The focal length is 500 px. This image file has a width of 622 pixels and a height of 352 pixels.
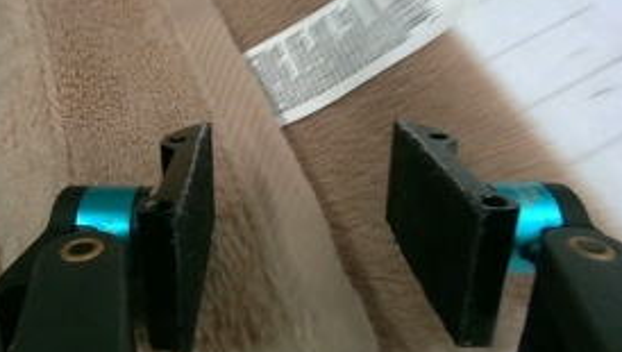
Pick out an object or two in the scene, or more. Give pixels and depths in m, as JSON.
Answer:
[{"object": "white care label", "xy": [350, 32], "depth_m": 0.164}]

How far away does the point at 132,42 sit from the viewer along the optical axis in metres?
0.161

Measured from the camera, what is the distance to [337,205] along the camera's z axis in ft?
0.413

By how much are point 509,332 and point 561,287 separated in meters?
0.040

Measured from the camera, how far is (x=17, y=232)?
0.113 meters

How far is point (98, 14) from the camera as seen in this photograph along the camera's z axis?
0.537 ft

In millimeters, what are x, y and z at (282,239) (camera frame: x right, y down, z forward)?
(-7, 15, 118)

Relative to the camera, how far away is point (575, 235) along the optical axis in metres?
0.074

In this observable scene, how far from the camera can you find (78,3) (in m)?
0.164

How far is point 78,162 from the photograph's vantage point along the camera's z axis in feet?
0.413

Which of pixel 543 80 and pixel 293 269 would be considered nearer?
pixel 293 269

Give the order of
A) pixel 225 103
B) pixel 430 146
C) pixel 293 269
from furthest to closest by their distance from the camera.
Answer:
pixel 225 103 → pixel 293 269 → pixel 430 146

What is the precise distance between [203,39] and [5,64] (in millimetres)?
65

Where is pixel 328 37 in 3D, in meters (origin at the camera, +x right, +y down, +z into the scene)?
(0.005, -0.046, 0.164)

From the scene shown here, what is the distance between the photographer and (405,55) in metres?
0.158

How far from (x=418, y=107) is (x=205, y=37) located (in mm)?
74

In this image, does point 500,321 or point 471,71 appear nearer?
point 500,321
